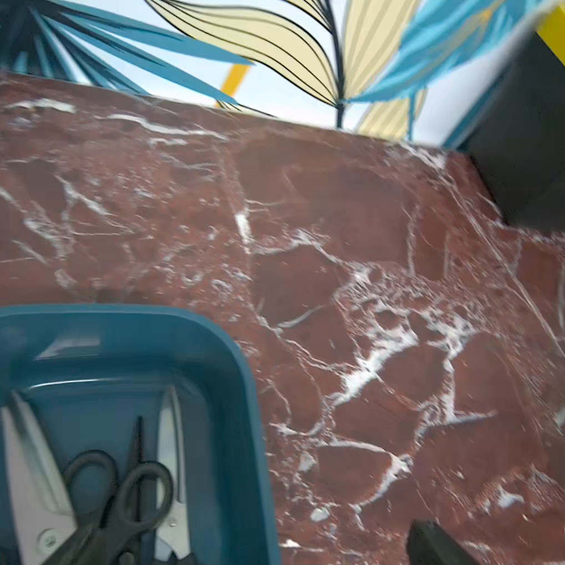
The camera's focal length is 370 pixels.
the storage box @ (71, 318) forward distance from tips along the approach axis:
11.9 centimetres.
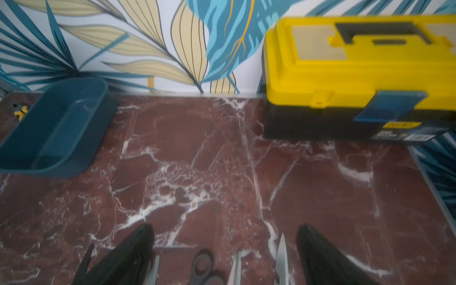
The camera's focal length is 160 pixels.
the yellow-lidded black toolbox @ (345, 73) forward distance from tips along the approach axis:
17.5 centimetres.
